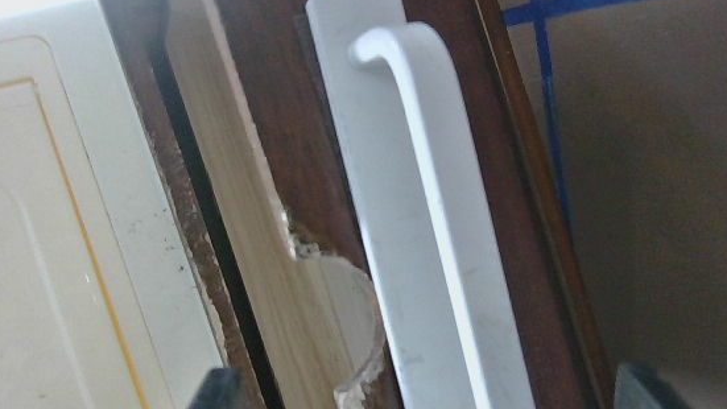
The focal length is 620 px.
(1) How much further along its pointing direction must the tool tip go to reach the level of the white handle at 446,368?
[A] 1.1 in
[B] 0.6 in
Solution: [B]
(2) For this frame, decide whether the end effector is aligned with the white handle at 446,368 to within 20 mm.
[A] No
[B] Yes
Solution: [B]
